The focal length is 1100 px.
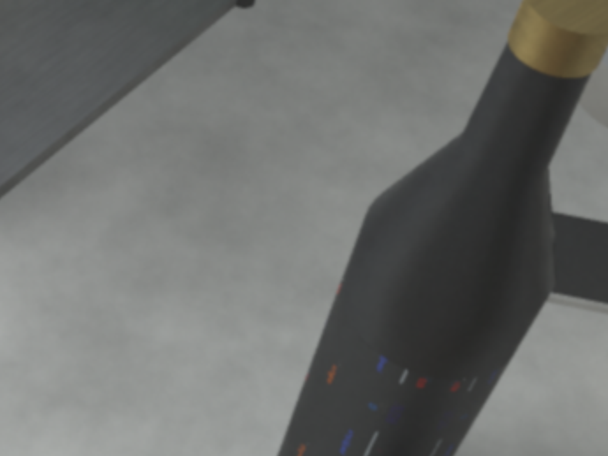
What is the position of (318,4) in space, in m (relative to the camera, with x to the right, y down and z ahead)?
(0.010, -0.171, 0.859)

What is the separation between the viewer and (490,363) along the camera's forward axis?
443mm

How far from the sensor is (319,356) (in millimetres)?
490

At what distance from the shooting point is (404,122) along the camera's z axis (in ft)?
2.57

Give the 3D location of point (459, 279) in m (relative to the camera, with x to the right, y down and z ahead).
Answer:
(0.055, 0.019, 0.411)

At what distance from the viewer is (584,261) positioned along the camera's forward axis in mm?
713

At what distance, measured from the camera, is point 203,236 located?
2.206 ft

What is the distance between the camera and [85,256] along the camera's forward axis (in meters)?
0.64

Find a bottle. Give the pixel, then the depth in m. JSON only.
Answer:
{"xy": [441, 287], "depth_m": 0.414}

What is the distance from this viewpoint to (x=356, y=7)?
86.6 centimetres

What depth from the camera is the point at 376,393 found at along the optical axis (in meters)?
0.46
